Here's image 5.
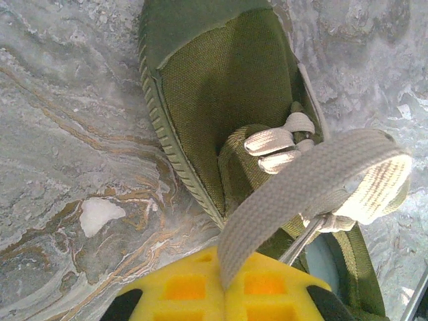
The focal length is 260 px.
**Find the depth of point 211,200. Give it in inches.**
About 5.2 in from the camera.

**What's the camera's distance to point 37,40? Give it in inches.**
I'd say 4.8 in.

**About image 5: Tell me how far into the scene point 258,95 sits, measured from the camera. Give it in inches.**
Looks like 5.5 in.

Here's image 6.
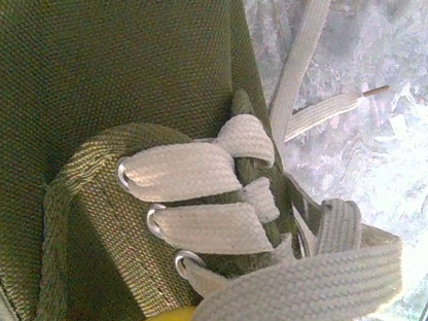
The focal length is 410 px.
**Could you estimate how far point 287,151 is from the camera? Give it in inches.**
Point 287,151 sits about 8.4 in away.

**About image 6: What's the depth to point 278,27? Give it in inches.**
About 8.0 in.

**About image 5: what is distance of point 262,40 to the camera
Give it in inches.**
The camera is 5.7 in from point 262,40.

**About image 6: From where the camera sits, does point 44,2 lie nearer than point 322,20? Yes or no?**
Yes.

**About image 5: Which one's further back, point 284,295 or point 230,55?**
Point 230,55, by depth.

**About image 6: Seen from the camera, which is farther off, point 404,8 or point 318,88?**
Point 404,8 sits farther back.

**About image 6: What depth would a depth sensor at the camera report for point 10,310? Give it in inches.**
I'd say 3.2 in.

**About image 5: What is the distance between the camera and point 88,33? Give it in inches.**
It's roughly 5.2 in from the lens.

